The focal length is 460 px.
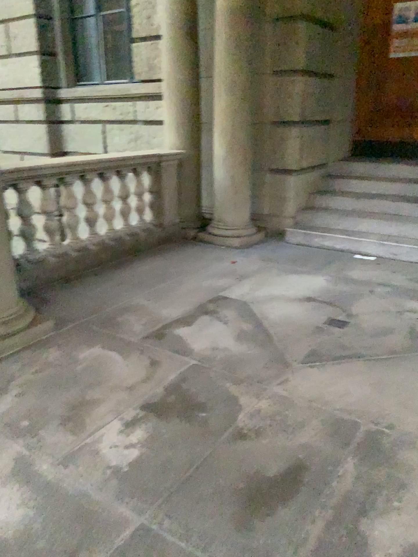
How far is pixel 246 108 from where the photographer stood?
4.81 metres

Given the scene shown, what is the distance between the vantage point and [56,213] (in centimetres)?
407

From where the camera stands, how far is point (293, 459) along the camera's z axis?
76.5 inches

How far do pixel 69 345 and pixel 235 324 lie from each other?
3.66 feet

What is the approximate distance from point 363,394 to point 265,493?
90 cm

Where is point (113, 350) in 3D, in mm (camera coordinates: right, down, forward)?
(-588, 483, 2863)

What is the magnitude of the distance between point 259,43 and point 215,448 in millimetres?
4147

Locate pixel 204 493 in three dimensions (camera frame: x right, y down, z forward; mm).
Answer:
(-13, 850, 1771)

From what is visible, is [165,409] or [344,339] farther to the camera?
[344,339]

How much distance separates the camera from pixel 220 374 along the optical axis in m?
2.61

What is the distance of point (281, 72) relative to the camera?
4988 millimetres

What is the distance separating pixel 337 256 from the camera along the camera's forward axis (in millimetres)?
4633

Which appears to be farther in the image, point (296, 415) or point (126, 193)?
point (126, 193)

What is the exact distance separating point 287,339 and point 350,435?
3.20 ft

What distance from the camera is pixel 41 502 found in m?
1.73

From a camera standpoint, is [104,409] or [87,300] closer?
[104,409]

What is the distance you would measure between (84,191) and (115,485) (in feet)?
10.0

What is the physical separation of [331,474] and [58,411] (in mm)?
1306

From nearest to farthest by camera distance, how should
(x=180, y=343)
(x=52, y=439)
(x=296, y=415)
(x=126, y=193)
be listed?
(x=52, y=439), (x=296, y=415), (x=180, y=343), (x=126, y=193)

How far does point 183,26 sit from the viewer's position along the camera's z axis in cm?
478

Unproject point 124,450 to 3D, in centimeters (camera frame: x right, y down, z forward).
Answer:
(-36, 77, 200)

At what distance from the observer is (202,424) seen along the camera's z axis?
2174mm

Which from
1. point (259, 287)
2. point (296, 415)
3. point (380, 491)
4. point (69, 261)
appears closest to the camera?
point (380, 491)
